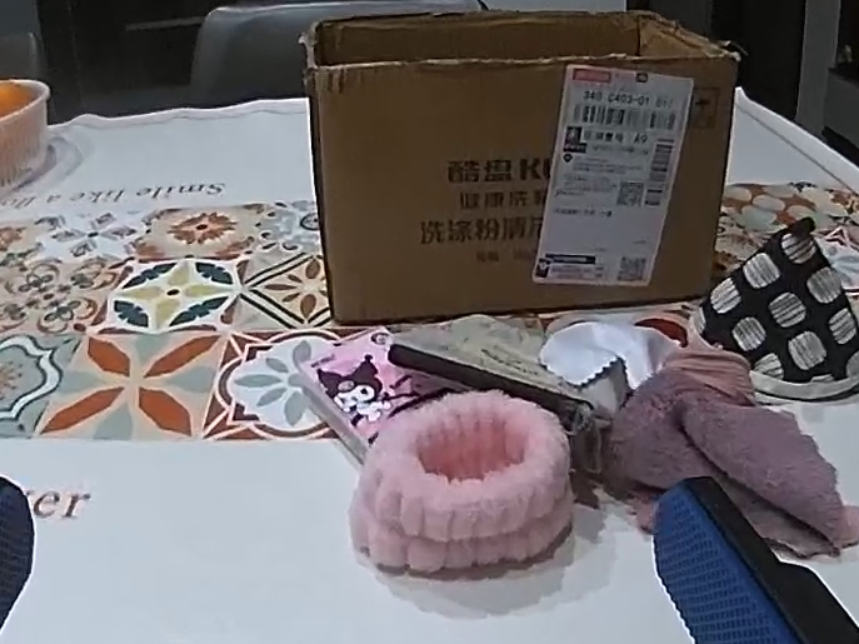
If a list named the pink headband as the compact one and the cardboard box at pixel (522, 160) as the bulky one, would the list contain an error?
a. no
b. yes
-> a.
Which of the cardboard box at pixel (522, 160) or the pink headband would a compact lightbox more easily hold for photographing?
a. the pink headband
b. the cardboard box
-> a.
